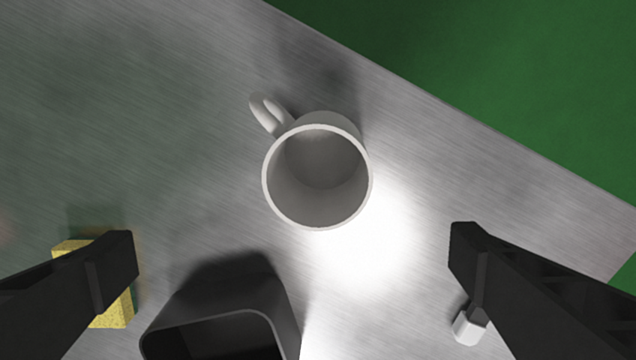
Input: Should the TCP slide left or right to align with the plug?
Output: right
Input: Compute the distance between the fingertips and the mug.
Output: 8.0 inches
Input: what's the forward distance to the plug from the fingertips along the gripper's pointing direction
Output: 7.2 inches
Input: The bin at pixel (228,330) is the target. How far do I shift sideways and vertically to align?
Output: 3.4 inches left, 7.8 inches down
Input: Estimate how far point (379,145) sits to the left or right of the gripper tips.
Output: 2.5 inches right
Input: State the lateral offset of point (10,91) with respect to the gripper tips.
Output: 10.6 inches left
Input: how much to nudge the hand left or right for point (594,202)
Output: 10.2 inches right
